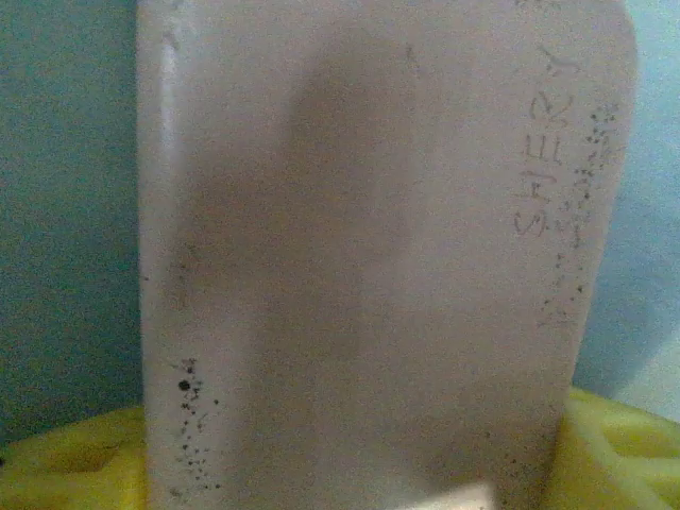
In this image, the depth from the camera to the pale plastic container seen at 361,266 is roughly 5.7 cm.
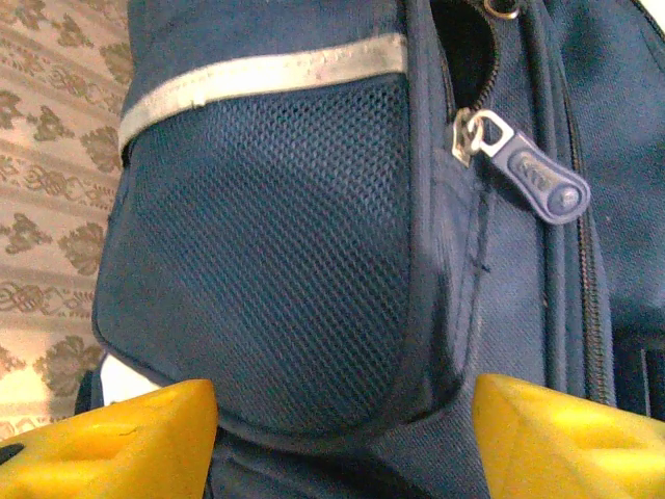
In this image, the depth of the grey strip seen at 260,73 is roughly 10.8 cm.
